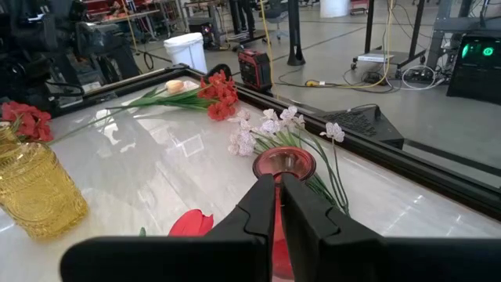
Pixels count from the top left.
Should the hand be moved left or right to match up with the yellow vase at pixel (42, 200)? Use a full sentence.
=> In the photo, the yellow vase at pixel (42, 200) is found to the left of the gripper.
Figure out if the end effector must move up or down in its own image frame to point at the yellow vase at pixel (42, 200). Use a full sentence.
=> In the camera picture, the vertical way to aim at the yellow vase at pixel (42, 200) is down.
